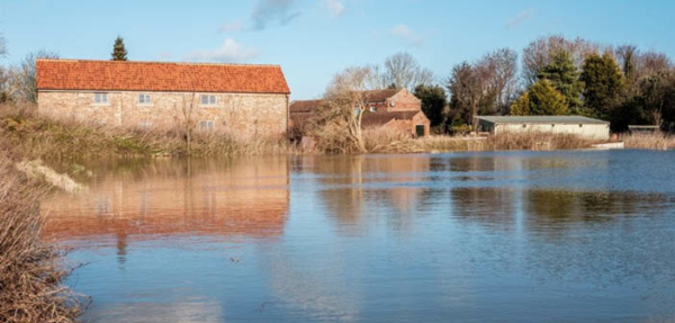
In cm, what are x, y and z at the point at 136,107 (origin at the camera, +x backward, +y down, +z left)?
(-5462, -388, 1444)

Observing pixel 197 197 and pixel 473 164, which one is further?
pixel 473 164

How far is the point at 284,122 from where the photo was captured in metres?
58.2

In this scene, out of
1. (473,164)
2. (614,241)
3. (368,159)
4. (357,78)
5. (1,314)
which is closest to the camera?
(1,314)

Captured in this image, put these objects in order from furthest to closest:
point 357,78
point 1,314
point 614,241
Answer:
point 357,78 > point 614,241 > point 1,314

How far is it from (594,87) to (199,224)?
220 feet

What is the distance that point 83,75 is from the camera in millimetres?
54344

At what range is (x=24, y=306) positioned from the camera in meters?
7.36

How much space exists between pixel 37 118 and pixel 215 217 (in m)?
29.5

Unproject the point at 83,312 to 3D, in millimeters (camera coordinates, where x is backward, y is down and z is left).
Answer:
(-8820, 1751, 2946)

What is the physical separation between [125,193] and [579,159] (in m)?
28.8

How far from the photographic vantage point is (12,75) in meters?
72.6

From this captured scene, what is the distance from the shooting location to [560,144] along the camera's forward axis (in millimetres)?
63062

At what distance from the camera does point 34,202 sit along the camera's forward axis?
10.4 metres

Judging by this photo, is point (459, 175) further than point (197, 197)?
Yes

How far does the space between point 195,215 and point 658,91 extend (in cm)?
5779

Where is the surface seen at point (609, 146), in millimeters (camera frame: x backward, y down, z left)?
(-63688, -1226, -22785)

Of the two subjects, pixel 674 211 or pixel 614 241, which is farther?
pixel 674 211

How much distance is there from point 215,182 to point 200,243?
538 inches

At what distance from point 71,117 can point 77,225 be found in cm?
3272

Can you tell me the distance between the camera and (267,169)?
35812 millimetres

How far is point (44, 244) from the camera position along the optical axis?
9.15 metres

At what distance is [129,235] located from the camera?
14.5 meters
